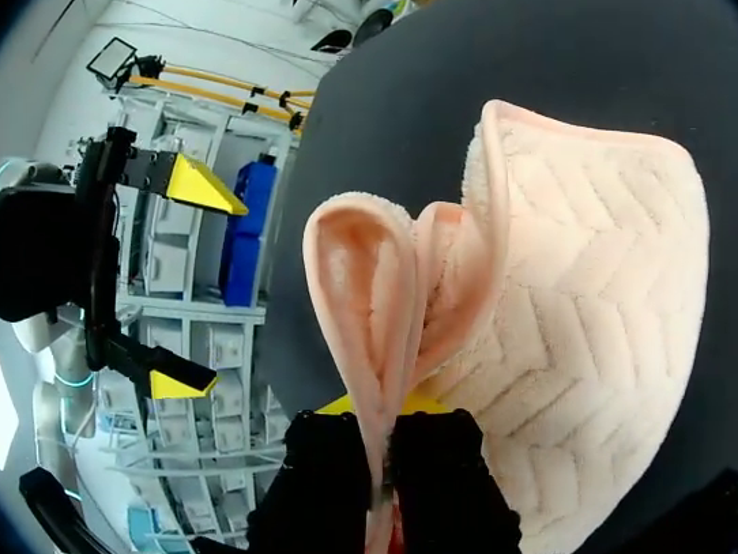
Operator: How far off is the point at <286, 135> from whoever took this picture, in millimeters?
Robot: About 1586 mm.
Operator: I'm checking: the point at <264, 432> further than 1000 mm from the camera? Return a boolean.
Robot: True
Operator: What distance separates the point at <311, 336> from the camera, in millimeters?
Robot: About 391 mm.
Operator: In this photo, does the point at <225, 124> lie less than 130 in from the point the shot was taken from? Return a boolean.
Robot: True
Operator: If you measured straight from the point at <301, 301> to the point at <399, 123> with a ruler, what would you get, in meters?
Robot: About 0.285 m.
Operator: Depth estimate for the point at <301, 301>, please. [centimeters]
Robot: About 42.7 cm.
